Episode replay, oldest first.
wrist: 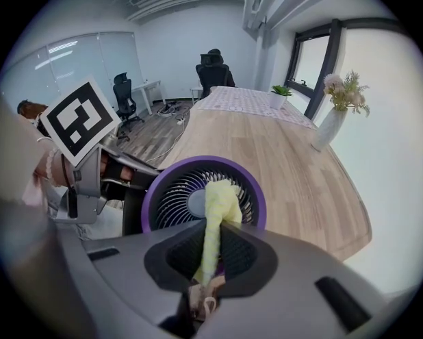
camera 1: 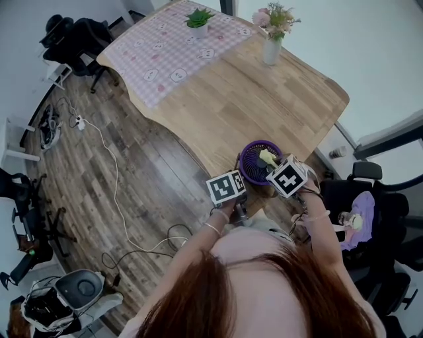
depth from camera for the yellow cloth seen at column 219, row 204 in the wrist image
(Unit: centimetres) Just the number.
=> 10.3
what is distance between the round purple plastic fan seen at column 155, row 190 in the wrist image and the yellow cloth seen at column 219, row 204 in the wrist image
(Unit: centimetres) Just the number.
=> 8.9
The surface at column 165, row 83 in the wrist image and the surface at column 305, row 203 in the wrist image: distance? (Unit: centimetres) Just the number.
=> 380.3
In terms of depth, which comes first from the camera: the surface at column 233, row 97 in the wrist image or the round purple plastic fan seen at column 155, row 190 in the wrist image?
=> round purple plastic fan seen at column 155, row 190 in the wrist image
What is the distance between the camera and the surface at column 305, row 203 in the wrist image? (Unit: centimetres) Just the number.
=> 18.8
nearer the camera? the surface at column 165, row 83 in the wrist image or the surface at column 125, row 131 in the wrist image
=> surface at column 125, row 131 in the wrist image
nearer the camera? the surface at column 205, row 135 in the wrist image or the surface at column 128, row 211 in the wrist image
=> surface at column 128, row 211 in the wrist image
